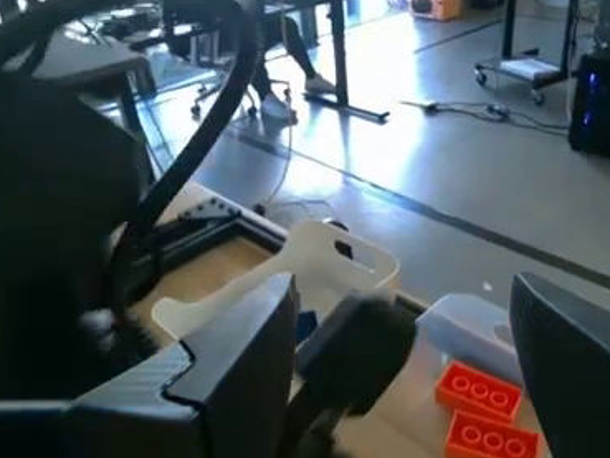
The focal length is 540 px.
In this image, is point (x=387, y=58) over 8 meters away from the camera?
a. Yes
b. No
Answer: b
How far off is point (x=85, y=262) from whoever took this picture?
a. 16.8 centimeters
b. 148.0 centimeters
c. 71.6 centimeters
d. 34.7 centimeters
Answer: a
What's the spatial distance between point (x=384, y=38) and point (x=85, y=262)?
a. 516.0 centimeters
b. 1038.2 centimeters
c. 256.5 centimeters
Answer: a
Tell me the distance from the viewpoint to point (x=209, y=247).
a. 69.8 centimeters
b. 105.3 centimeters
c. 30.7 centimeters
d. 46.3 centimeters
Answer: a
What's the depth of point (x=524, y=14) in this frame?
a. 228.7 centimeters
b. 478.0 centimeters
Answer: b
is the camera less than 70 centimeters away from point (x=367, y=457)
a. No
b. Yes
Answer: b
